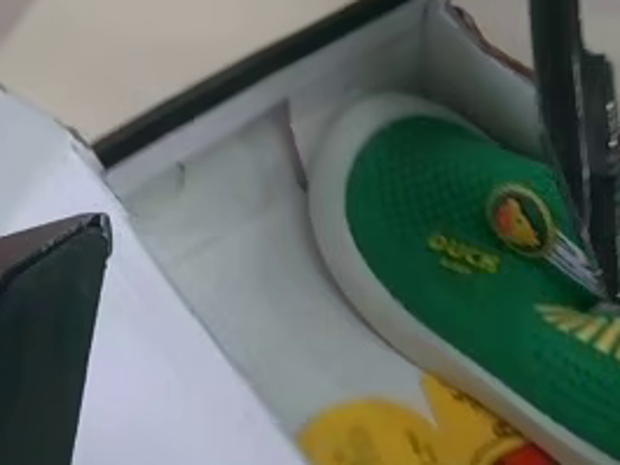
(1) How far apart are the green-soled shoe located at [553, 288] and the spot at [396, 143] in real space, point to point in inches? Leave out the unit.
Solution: 2.5
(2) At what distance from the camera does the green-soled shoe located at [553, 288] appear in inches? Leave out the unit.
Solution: 10.1
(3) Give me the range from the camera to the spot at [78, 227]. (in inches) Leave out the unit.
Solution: 3.8
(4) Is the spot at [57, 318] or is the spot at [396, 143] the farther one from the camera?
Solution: spot at [396, 143]
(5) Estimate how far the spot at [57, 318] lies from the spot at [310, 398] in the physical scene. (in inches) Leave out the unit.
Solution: 7.3
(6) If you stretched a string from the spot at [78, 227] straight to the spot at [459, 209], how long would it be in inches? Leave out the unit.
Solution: 7.2
